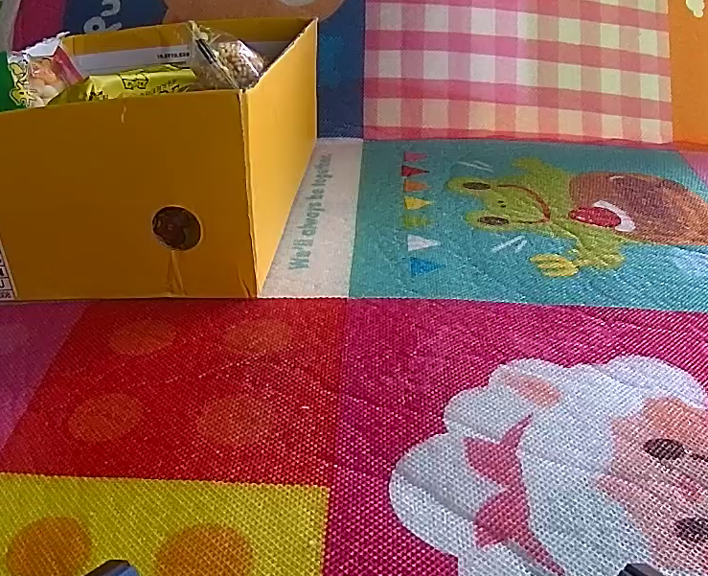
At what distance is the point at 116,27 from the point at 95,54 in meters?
0.047

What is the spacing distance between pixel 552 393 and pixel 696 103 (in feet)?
1.007

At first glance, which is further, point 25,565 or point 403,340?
point 403,340

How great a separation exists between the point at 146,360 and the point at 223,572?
94 mm

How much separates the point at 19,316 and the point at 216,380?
3.84 inches

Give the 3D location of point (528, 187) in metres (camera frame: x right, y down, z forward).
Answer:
(0.087, -0.052, 0.351)

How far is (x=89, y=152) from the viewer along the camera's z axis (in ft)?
0.770

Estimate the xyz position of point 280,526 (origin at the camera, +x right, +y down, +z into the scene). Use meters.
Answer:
(-0.019, 0.058, 0.169)

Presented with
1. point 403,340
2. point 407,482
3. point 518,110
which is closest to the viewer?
point 407,482

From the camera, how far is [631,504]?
0.563 feet

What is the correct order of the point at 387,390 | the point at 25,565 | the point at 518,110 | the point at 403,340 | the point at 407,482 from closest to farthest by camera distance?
the point at 25,565 → the point at 407,482 → the point at 387,390 → the point at 403,340 → the point at 518,110

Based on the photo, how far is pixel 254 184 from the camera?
247mm

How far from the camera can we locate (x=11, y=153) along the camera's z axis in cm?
23.5

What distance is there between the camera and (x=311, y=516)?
0.561 feet

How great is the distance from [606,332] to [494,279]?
0.166 ft

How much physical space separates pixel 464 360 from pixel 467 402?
22mm

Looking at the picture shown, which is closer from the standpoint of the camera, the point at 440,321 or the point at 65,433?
the point at 65,433

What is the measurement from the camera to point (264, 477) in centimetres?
18.3

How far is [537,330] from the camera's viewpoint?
0.795 ft

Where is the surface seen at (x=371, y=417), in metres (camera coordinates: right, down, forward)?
(0.005, 0.037, 0.204)

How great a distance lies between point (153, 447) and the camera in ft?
0.637

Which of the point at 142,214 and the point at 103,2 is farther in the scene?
the point at 103,2

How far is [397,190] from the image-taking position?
1.144 feet
